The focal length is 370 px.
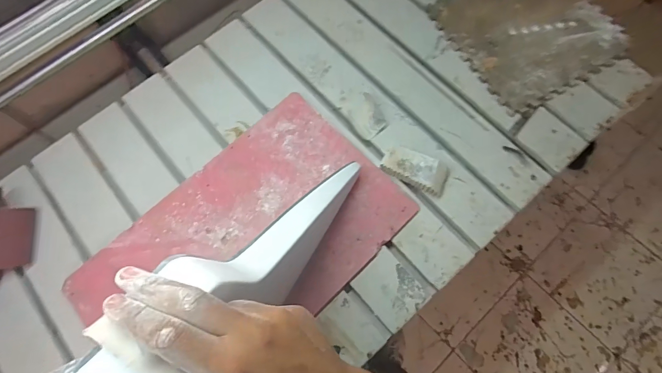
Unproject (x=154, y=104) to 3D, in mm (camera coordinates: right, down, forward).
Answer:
(-359, -167, 746)

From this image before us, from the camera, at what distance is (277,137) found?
0.700 metres

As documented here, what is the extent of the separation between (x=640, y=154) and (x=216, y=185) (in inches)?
64.19

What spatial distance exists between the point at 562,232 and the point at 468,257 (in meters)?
0.999

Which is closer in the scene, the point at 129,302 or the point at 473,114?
the point at 129,302

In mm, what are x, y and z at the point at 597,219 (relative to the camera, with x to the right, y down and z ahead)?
(1001, 123, 1380)

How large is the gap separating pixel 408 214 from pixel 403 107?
0.218 metres

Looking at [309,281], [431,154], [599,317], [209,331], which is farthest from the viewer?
[599,317]

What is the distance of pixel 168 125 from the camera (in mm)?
728

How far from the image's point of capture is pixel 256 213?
65.6cm

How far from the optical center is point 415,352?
1277 millimetres

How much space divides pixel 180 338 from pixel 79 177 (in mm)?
639

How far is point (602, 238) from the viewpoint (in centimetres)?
136.6

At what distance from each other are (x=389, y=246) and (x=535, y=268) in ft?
3.299

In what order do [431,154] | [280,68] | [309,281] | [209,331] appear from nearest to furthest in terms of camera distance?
[209,331], [309,281], [431,154], [280,68]

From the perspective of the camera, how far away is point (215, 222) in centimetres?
65.2

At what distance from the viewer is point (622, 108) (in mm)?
707

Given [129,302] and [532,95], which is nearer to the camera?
[129,302]

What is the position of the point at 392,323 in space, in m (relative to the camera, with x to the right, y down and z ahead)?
(0.100, 0.222, 0.595)

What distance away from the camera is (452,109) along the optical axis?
70.8 cm

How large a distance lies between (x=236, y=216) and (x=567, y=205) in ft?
4.369

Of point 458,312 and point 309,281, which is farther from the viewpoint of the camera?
point 458,312

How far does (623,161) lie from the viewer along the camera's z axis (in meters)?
1.436
